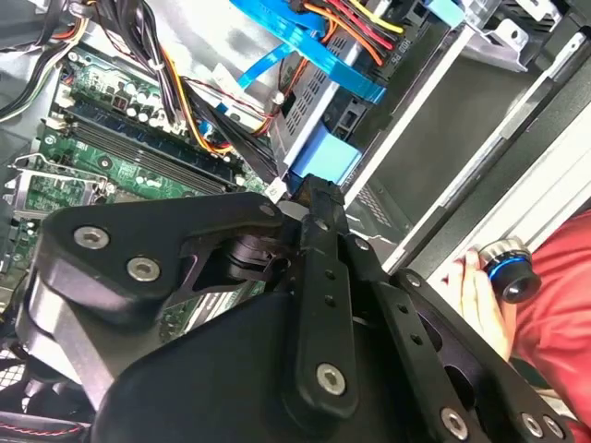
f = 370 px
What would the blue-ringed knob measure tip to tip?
7.6cm.
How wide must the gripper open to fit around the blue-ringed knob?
5.1cm.
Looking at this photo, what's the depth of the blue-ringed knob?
42.2cm.
